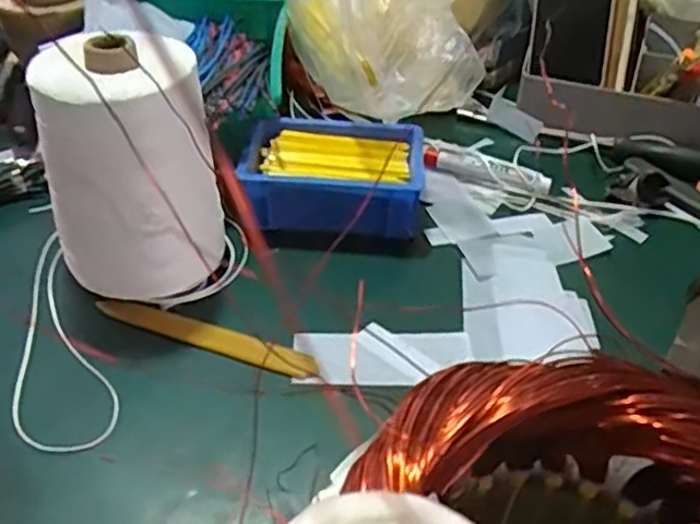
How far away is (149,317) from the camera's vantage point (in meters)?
0.50

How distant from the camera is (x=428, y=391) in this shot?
21.1cm

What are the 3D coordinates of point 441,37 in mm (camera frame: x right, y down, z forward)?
(71, -173, 544)

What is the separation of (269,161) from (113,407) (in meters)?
0.24

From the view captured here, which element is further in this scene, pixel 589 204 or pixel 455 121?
pixel 455 121

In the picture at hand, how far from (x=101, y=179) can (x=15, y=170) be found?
0.579 ft

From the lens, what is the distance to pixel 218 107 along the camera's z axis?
0.55 m

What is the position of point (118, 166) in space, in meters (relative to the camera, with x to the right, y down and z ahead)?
(-0.148, -0.061, 0.449)

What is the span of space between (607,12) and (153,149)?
45.4 centimetres

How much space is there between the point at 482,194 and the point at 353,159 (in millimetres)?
122

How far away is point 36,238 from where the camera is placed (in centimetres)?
55.0

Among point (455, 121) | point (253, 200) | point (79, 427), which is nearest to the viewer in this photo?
point (79, 427)

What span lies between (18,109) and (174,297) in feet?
1.00

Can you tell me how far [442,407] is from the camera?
0.21 m

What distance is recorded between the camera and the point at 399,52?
60.0 centimetres

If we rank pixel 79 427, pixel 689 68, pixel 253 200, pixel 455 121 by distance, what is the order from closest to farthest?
pixel 79 427 → pixel 253 200 → pixel 689 68 → pixel 455 121

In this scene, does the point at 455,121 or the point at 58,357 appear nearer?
the point at 58,357

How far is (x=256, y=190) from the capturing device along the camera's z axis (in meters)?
0.55

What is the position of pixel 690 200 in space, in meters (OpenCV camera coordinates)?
(0.294, -0.053, 0.611)

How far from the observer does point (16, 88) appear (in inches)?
26.83

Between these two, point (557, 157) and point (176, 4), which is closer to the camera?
point (557, 157)

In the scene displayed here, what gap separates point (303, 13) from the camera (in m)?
0.68

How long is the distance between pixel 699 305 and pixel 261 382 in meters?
0.30
